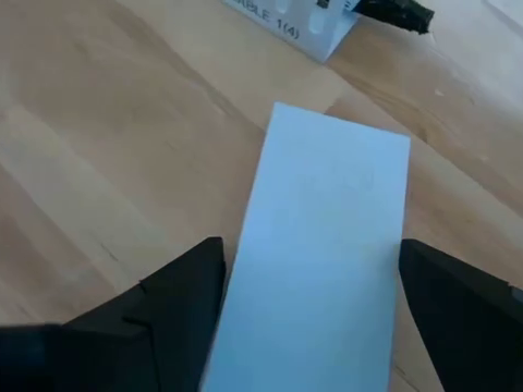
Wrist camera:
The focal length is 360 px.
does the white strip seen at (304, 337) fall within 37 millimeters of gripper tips yes
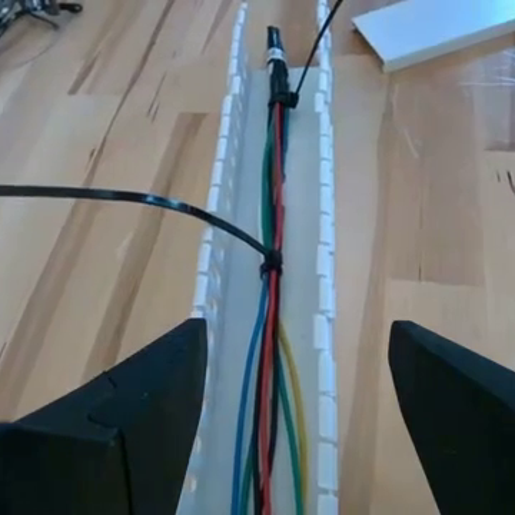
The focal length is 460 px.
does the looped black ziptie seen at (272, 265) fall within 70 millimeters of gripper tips no
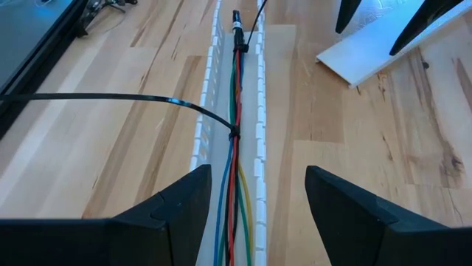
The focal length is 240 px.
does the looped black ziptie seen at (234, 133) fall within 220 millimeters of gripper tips yes
